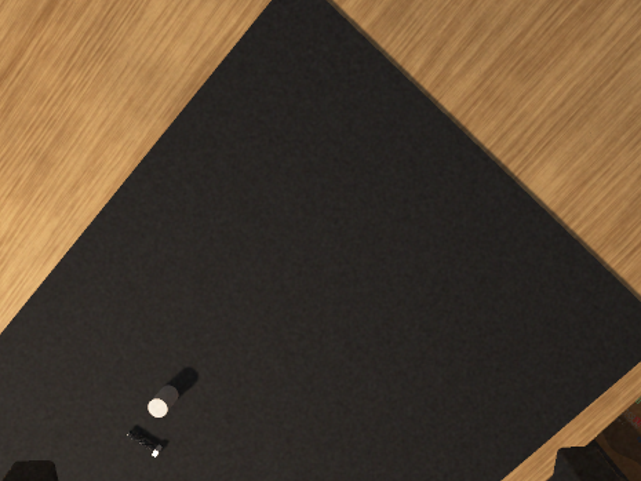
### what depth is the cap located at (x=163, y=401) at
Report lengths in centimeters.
41.1 cm.

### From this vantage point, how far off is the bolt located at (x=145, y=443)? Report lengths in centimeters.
43.9 cm.

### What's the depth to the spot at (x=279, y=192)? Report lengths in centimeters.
40.7 cm.

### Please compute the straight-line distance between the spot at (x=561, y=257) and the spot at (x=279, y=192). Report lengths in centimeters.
21.1 cm.

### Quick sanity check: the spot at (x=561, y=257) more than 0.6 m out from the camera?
No.

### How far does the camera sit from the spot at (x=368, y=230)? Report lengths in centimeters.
40.7 cm.

